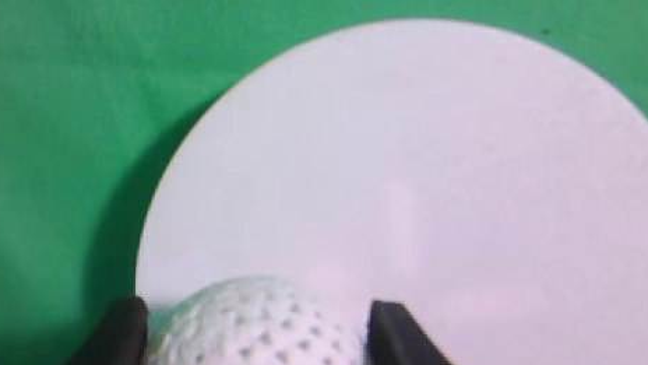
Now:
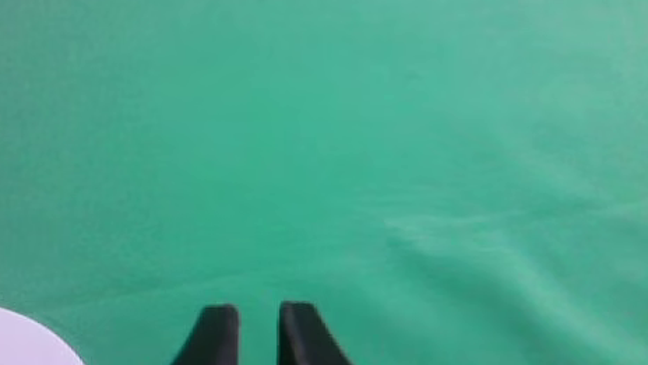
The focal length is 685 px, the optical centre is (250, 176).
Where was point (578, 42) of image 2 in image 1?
out of view
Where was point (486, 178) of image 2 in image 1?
out of view
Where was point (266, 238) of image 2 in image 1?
out of view
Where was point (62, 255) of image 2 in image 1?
out of view
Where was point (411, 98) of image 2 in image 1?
out of view
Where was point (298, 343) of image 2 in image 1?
on the gripper
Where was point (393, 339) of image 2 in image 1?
out of view
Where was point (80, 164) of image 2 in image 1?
out of view
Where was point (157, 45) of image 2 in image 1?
out of view
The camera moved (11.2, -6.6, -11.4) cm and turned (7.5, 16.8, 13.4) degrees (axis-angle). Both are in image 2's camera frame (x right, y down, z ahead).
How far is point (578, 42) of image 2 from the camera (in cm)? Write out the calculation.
In image 1: out of view, so can't triangulate
Depth by eye ≈ 28.3 cm
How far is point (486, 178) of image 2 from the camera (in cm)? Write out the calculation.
In image 1: out of view, so can't triangulate
Depth by eye ≈ 28.0 cm
